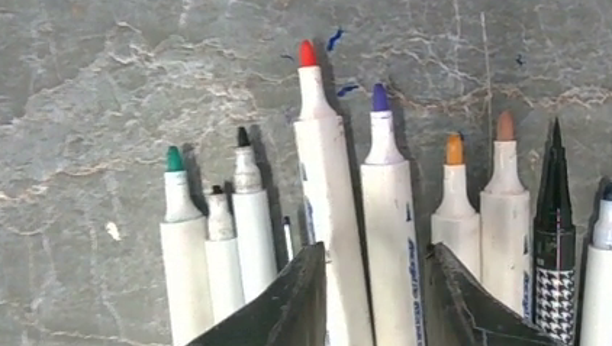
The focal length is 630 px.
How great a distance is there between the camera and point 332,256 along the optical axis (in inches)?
6.38

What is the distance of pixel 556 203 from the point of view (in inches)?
6.15

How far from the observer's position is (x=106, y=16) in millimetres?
179

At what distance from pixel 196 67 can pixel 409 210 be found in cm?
6.9

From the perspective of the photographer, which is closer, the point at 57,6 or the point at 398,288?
the point at 398,288

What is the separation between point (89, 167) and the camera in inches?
7.30

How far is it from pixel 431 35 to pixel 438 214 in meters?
0.047

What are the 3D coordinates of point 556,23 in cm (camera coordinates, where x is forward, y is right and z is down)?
(15.3, 6.4, -3.8)

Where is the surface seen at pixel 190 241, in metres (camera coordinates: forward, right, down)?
(0.174, -0.030, 0.018)

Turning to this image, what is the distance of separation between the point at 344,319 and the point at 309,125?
0.169 feet

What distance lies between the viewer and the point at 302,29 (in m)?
0.168

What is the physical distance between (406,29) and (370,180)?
0.040 metres

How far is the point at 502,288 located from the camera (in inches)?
6.17

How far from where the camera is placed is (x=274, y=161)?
0.173m

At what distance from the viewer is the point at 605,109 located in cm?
15.3

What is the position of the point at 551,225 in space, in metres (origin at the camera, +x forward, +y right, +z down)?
(0.156, 0.064, 0.014)

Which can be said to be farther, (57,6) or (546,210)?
(57,6)

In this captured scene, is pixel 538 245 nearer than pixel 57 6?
Yes

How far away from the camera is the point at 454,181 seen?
15.8cm

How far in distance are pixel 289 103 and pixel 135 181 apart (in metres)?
0.050
